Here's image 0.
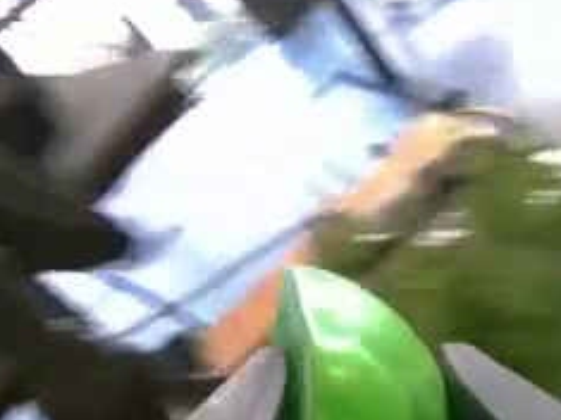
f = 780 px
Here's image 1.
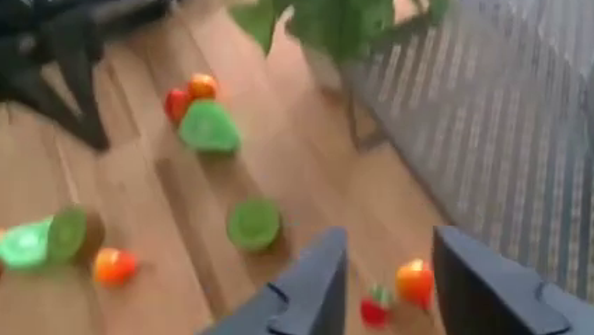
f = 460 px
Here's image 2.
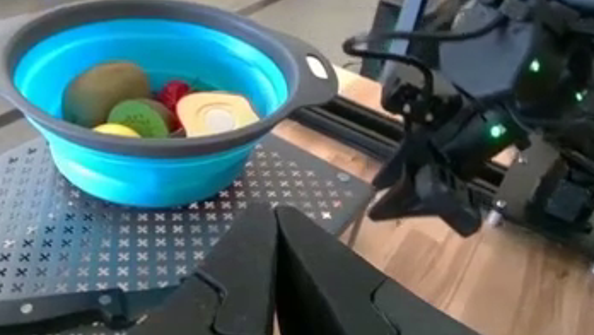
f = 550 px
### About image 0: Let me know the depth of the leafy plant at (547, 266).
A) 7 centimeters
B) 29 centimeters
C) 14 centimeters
B

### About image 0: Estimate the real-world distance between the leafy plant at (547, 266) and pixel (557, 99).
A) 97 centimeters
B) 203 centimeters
B

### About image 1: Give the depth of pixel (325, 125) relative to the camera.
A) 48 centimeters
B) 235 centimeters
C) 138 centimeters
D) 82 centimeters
A

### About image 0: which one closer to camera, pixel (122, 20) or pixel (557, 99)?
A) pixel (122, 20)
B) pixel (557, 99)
B

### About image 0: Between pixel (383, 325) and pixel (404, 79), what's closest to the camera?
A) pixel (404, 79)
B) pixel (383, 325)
B

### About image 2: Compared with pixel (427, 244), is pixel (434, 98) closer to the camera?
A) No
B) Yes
B

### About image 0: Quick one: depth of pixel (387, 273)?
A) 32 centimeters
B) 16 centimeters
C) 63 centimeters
A

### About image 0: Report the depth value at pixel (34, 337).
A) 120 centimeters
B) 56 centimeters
B

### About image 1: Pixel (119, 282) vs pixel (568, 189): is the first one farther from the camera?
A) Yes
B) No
A

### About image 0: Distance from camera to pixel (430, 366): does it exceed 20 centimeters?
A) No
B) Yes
A

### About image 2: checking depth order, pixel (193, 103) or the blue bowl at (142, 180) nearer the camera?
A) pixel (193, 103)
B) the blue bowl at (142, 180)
B

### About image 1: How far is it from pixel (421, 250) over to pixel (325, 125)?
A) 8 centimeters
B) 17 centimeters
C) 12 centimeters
B

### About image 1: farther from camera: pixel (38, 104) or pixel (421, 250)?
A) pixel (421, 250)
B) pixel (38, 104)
A

